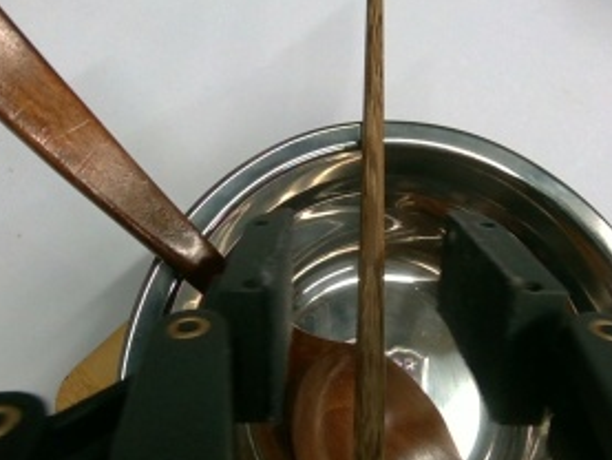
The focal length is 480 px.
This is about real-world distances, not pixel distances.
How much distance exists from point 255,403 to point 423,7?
21.0cm

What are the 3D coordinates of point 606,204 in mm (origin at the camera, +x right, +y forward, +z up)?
(125, 193, 11)

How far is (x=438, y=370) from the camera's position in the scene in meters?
0.155

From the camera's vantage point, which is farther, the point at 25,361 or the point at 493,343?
the point at 25,361

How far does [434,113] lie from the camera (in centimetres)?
20.1

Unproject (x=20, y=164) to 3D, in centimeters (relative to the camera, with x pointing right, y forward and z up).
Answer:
(-10.1, 17.4, 2.3)

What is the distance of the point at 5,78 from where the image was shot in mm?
96

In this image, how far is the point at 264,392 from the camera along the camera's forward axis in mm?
76

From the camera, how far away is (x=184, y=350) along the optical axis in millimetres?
63

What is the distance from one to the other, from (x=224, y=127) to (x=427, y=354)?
0.370ft

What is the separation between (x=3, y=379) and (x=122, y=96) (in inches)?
4.21

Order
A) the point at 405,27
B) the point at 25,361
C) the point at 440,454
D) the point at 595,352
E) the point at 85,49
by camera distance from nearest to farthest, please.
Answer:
1. the point at 595,352
2. the point at 440,454
3. the point at 25,361
4. the point at 85,49
5. the point at 405,27

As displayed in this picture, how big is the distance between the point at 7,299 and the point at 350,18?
0.579ft

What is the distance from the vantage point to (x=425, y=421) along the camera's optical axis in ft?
0.419

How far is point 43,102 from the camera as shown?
9.9 centimetres

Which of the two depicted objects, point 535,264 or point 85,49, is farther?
point 85,49

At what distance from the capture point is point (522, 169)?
13.4 centimetres

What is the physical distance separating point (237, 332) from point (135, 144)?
13.0 cm

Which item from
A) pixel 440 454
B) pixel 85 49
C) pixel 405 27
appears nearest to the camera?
pixel 440 454

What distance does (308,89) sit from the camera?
199 millimetres

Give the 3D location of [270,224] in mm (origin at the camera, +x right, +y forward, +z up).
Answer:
(-7, 98, 1)

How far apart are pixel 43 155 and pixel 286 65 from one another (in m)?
0.126

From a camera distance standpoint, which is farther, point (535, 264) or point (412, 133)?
point (412, 133)
